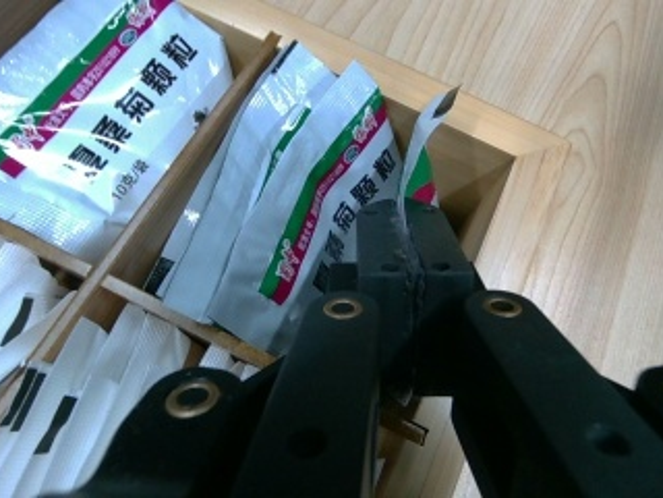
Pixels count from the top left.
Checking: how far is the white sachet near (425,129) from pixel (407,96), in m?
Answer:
0.011 metres.
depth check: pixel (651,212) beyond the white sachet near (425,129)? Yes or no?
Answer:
Yes.
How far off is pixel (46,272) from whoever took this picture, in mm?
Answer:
96 millimetres.
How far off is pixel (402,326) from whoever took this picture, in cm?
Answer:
7.5 centimetres.
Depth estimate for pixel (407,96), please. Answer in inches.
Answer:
4.3 inches.
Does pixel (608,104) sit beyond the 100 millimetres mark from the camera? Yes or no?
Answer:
Yes.
